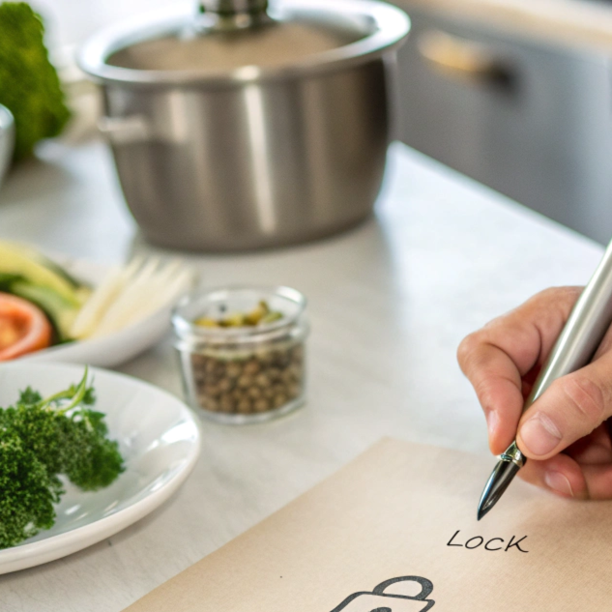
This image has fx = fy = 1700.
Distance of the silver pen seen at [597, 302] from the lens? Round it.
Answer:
~23 inches
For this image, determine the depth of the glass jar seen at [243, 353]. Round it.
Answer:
~25 inches
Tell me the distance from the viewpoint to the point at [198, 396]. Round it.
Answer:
~26 inches
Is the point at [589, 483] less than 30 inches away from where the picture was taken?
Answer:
yes
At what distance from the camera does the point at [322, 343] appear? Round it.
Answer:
~29 inches
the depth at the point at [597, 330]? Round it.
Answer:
~23 inches
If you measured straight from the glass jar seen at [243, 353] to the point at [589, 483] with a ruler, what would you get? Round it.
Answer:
~6 inches
